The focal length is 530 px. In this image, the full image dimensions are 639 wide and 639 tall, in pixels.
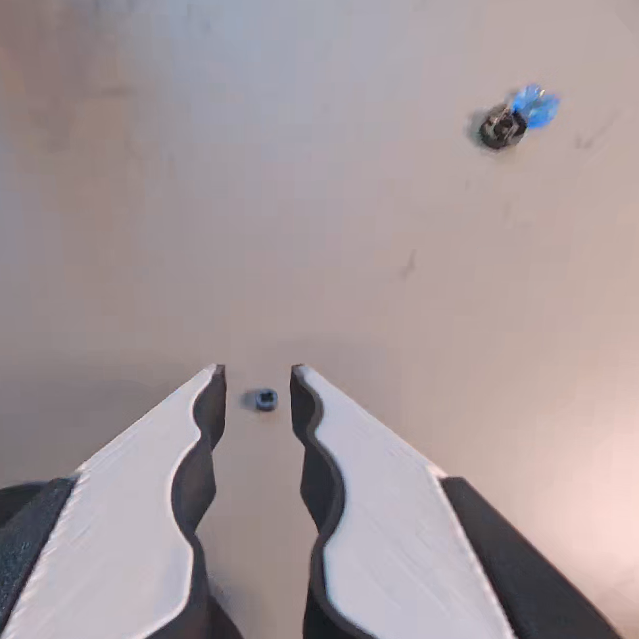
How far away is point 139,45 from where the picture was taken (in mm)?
223

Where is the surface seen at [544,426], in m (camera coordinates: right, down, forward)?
(0.075, 0.038, 0.185)

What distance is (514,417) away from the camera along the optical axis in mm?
185

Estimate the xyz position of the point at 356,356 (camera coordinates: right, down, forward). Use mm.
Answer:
(12, 15, 187)

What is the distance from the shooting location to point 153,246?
0.638 ft

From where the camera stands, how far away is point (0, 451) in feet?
0.533

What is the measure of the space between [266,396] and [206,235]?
0.209ft

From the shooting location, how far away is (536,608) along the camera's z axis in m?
0.068

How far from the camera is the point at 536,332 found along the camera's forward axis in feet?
0.647

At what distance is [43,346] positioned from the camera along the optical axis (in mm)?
177

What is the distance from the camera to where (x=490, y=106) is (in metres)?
0.228

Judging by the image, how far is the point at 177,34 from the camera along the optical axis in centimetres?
22.7

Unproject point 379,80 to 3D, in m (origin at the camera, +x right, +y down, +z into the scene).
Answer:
(0.021, -0.087, 0.228)
